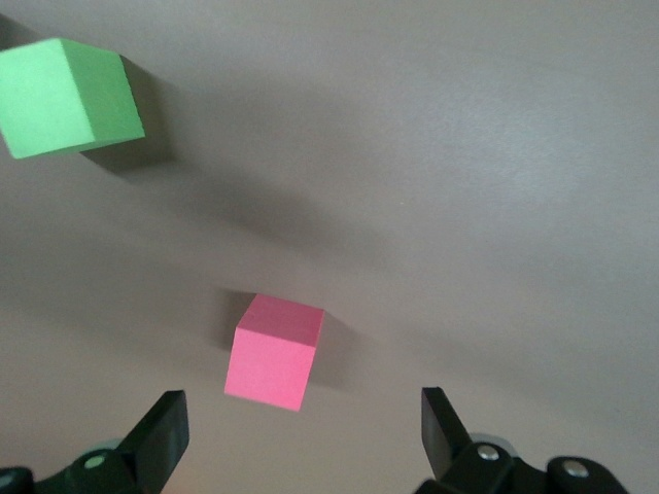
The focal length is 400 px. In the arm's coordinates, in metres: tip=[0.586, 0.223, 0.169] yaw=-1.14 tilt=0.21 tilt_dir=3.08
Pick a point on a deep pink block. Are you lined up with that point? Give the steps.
Deep pink block: pixel (278, 331)
Where the gripper would land: (337, 260)
Offset right in the picture ≈ -0.039 m
Offset up in the picture ≈ -0.037 m
Picture right, in the arm's axes = (cos(yaw), sin(yaw)) = (cos(-1.14), sin(-1.14)) = (0.418, -0.909)
Picture up, in the arm's axes = (-sin(yaw), cos(yaw)) = (0.909, 0.418)
Move = offset right × picture right + offset up × picture up = -0.039 × (0.418, -0.909) + (-0.037) × (0.909, 0.418) = (-0.050, 0.020) m
Goal = tip + move = (0.586, 0.223) + (-0.050, 0.020) = (0.536, 0.243) m
Distance to move = √((-0.050)² + 0.020²) = 0.054 m
Lined up (within 0.02 m)? 0.054 ≥ 0.02, so no
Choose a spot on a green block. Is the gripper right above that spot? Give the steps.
Green block: pixel (67, 102)
Where the gripper would land: (337, 260)
Offset right in the picture ≈ -0.161 m
Offset up in the picture ≈ 0.122 m
Picture right, in the arm's axes = (cos(yaw), sin(yaw)) = (cos(-1.14), sin(-1.14)) = (0.418, -0.909)
Picture up, in the arm's axes = (-sin(yaw), cos(yaw)) = (0.909, 0.418)
Move = offset right × picture right + offset up × picture up = -0.161 × (0.418, -0.909) + 0.122 × (0.909, 0.418) = (0.044, 0.197) m
Goal = tip + move = (0.586, 0.223) + (0.044, 0.197) = (0.630, 0.420) m
Distance to move = √(0.044² + 0.197²) = 0.202 m
Lined up (within 0.02 m)? 0.202 ≥ 0.02, so no
